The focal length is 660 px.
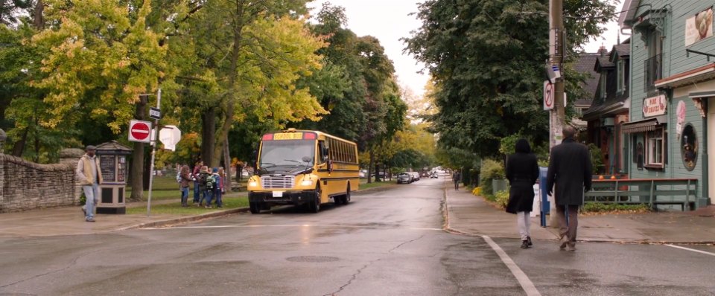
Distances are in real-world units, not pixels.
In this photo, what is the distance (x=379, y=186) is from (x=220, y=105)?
35.8m

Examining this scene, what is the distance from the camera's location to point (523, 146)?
10602 millimetres

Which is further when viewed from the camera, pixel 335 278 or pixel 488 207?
pixel 488 207

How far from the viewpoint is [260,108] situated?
27.7 metres

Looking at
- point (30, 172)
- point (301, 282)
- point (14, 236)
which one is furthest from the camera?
point (30, 172)

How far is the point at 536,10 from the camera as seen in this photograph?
72.2ft

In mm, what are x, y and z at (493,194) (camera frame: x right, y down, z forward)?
(5819, 1993, 28109)

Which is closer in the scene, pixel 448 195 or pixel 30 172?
pixel 30 172

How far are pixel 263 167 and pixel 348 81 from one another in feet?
72.0

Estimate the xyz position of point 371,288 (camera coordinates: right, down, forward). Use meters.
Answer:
(0.15, 1.50, 7.00)

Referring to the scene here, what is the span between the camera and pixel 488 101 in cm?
2319

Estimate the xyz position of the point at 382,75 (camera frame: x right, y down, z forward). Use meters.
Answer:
(2.06, -5.98, 54.09)

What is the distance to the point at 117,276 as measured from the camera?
25.4ft

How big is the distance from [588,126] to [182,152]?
109 ft

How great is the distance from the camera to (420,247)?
35.2ft

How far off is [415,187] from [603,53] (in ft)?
85.9

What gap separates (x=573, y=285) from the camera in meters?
7.11

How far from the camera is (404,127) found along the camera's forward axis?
65.9 m

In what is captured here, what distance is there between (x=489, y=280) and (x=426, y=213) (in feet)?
44.3

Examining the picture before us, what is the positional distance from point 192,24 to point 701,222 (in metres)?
18.9

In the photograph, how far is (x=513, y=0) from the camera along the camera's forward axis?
2231 cm

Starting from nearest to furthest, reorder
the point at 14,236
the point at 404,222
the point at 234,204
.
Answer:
the point at 14,236, the point at 404,222, the point at 234,204

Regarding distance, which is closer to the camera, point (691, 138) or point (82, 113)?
point (691, 138)
